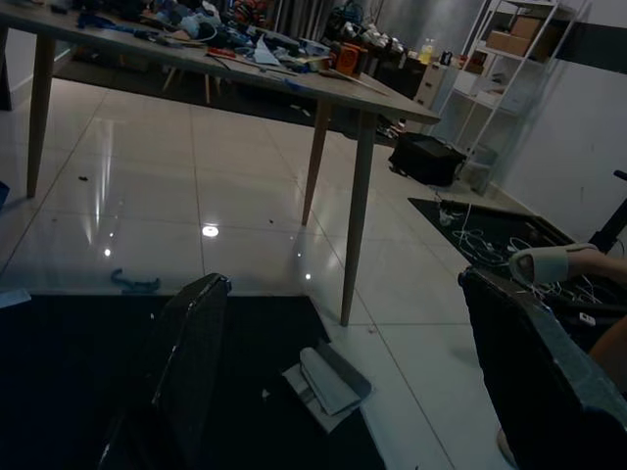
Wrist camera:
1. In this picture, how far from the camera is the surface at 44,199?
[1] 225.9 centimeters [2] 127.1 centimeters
2
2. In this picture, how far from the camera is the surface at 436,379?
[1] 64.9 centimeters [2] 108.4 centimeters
2
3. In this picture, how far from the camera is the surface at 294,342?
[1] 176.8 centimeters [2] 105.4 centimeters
2
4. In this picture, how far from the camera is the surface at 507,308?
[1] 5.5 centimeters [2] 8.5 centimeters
2
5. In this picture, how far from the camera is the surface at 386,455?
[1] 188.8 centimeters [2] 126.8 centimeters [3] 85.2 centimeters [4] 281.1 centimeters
3
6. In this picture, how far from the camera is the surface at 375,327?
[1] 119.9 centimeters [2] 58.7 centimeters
1
